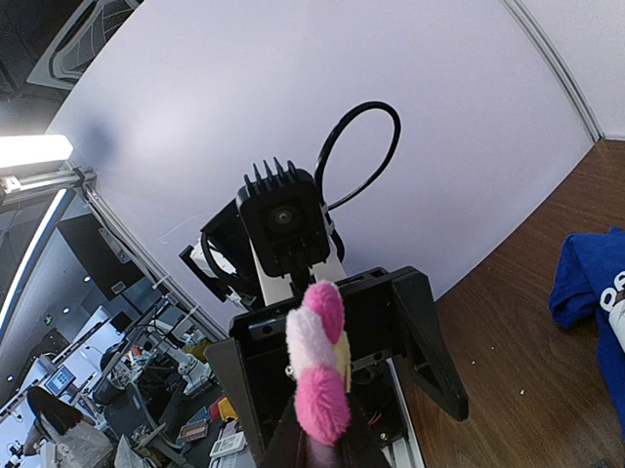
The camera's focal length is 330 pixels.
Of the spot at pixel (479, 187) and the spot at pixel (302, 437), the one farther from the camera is the spot at pixel (479, 187).
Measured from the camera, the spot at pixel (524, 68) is 22.6 in away.
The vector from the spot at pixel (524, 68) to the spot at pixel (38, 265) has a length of 205.3 in.
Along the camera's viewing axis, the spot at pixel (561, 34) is 19.5 in out.
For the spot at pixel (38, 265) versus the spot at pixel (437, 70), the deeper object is the spot at pixel (38, 265).
